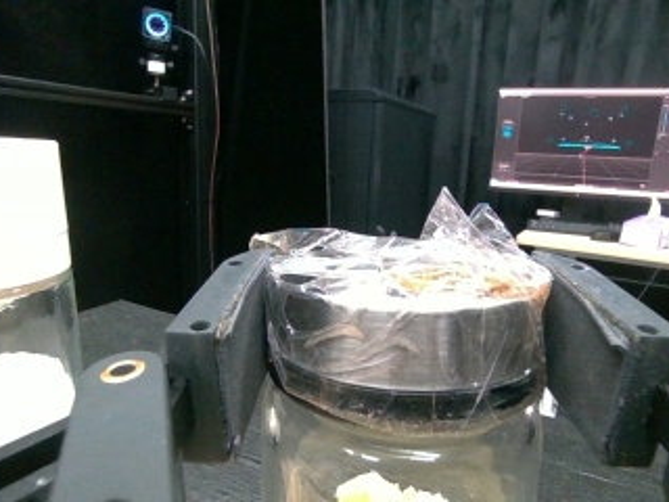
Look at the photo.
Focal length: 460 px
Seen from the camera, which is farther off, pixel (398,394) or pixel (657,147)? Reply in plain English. Pixel (657,147) is further.
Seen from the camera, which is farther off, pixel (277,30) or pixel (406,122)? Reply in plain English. Pixel (406,122) is further.
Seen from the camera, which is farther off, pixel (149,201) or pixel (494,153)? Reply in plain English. Pixel (494,153) is further.
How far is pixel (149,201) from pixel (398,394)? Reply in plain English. Approximately 1.4 m.
